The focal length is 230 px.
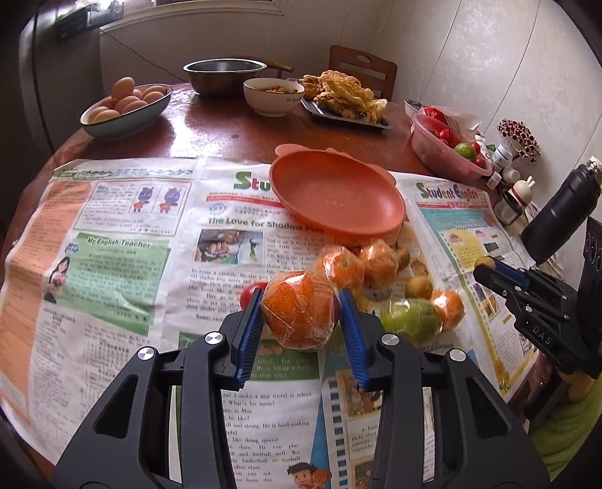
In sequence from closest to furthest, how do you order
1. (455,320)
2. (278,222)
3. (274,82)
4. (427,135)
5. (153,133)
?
(455,320) → (278,222) → (153,133) → (427,135) → (274,82)

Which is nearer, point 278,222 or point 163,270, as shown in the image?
point 163,270

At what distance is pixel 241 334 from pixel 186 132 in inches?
13.66

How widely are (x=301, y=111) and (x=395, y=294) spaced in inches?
15.55

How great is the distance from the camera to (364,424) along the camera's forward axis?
0.13m

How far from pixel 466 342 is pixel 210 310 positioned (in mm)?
256

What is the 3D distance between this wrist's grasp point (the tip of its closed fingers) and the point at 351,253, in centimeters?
7.1

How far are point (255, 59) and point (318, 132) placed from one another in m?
0.94

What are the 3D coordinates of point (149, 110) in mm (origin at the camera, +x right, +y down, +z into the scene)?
(-237, -206, 264)

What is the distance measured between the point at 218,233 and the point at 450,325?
226mm

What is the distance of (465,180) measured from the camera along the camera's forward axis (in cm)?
36.0

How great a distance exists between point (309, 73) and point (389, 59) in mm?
485

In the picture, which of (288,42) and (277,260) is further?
(288,42)

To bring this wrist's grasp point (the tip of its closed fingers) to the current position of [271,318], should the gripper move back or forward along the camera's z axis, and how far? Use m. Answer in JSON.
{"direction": "back", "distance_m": 0.033}

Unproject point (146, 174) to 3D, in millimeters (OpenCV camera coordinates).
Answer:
(-187, -80, 228)

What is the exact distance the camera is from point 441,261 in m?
0.25

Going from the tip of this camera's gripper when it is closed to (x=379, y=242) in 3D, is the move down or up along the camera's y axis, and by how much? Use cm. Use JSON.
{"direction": "up", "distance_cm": 3.3}

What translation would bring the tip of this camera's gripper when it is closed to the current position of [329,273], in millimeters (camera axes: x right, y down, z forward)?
(22, -10, 42)

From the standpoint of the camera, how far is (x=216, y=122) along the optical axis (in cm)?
33.9

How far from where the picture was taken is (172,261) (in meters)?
0.18

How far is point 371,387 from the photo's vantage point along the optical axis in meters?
0.06

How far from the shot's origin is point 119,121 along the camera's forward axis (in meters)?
0.23

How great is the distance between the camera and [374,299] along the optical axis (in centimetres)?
19.9

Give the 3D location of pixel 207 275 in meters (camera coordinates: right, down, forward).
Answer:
(-0.076, 0.028, 0.178)

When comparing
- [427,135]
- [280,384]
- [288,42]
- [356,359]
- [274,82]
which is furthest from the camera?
[288,42]

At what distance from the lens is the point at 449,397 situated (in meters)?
0.05

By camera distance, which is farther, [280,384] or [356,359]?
[280,384]
